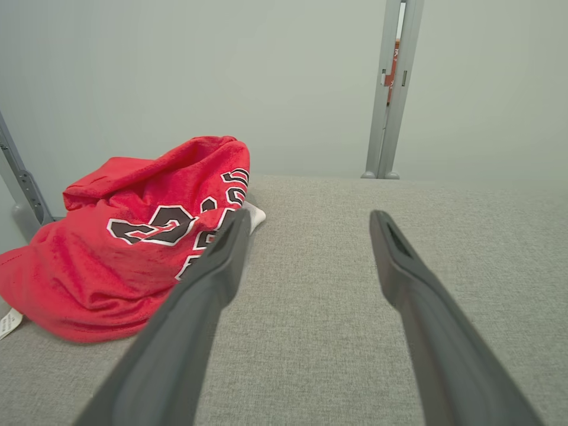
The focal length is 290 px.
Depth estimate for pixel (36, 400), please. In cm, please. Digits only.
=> 19.7
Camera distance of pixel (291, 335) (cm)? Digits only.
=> 22.4
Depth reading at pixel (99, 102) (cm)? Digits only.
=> 72.8
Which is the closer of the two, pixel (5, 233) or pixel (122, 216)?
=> pixel (122, 216)
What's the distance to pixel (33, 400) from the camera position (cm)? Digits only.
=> 19.7
